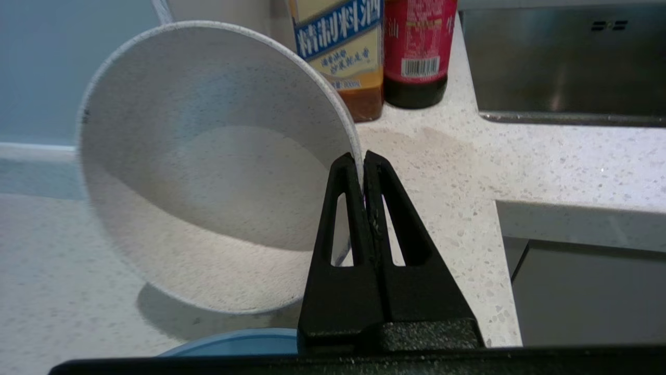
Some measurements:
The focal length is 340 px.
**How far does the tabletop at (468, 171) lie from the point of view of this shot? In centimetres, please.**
roughly 26.0 cm

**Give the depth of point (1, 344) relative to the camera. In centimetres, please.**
roughly 19.0 cm

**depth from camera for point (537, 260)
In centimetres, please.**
roughly 29.2 cm

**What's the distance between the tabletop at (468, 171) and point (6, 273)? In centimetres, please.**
roughly 33.5 cm

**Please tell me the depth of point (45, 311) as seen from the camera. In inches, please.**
roughly 8.0 in

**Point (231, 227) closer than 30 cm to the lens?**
yes

